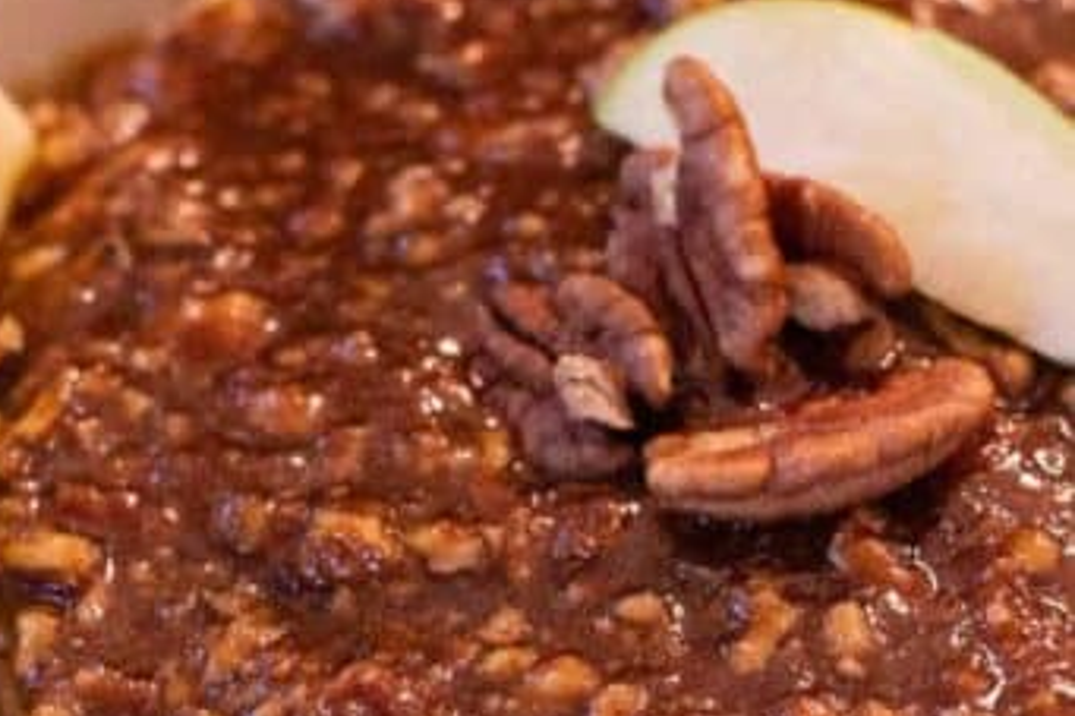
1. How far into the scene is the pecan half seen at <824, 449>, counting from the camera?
37.7 cm
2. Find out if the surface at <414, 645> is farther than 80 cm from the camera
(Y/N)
N
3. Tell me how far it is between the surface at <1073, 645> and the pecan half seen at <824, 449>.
3.1 cm
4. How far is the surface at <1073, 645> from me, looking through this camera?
37.5 cm
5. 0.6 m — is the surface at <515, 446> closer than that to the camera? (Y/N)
Y
